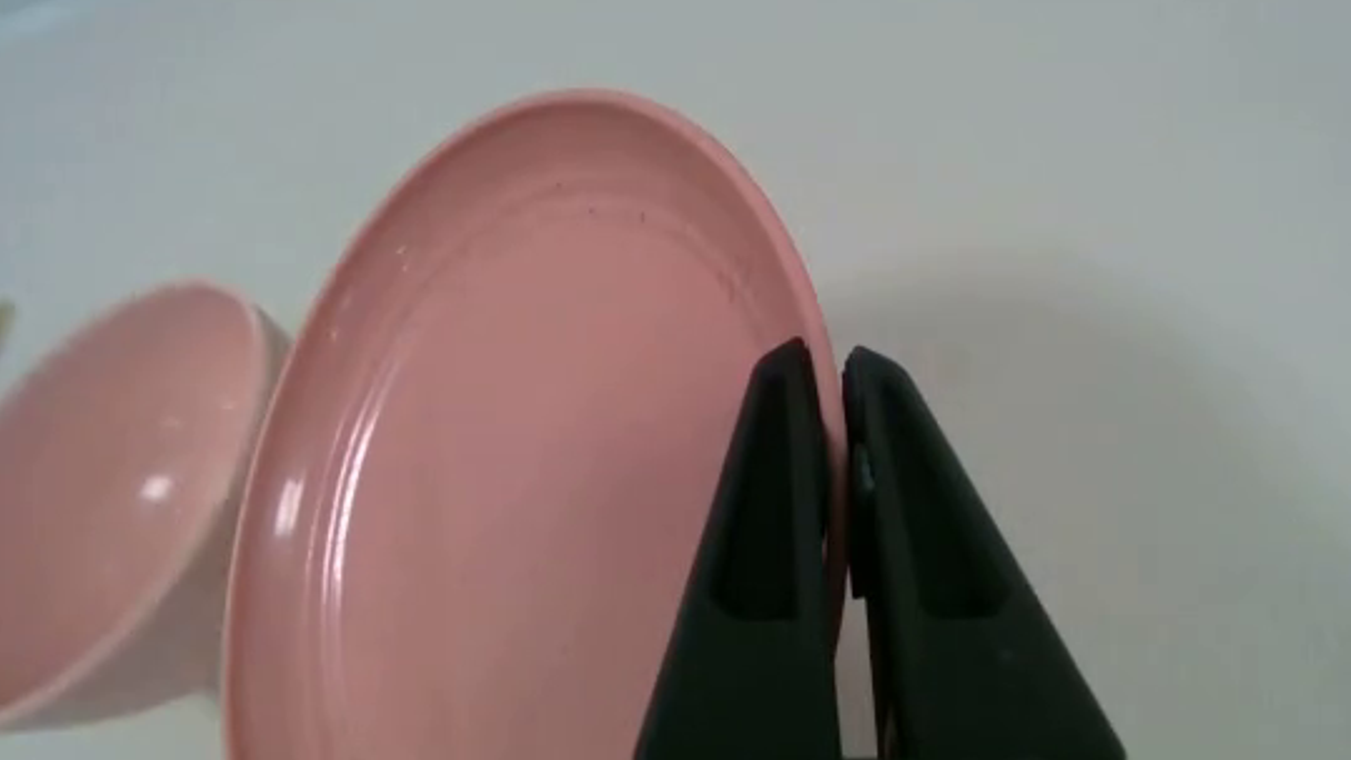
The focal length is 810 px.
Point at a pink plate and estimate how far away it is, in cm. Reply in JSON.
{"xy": [116, 440], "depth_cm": 29.6}
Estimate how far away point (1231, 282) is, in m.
0.22
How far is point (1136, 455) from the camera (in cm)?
20.6
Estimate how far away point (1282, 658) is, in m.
0.17
